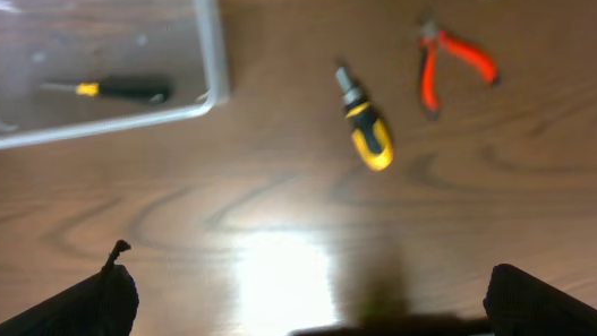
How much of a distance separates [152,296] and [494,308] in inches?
17.00

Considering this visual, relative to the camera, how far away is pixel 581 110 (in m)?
0.373

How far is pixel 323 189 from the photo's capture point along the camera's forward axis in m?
0.408

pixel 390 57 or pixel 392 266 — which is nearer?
pixel 390 57

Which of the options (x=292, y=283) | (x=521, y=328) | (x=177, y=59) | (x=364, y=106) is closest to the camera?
(x=521, y=328)

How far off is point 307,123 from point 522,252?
0.914 feet

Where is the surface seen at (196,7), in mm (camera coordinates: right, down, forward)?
(-108, -171, 389)

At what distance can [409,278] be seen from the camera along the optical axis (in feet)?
1.364

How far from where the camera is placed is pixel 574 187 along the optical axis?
38.6cm

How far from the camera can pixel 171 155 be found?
1.361ft

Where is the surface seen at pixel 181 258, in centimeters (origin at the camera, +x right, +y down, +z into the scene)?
(-13.5, 10.5, 43.3)

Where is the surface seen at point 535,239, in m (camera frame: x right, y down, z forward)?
(0.262, 0.079, 0.398)

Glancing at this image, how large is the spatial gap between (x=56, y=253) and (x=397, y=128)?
1.388ft

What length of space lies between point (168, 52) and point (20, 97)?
7.08 inches

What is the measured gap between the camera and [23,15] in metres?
0.404

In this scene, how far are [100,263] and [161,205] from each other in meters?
0.106

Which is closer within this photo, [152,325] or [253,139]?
[253,139]

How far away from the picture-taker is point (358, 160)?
15.76 inches

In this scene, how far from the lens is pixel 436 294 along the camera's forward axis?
16.37 inches

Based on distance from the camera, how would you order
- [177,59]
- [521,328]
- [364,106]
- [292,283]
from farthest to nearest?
1. [292,283]
2. [177,59]
3. [364,106]
4. [521,328]

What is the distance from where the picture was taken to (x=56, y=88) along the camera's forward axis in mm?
414

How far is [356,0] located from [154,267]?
0.375m
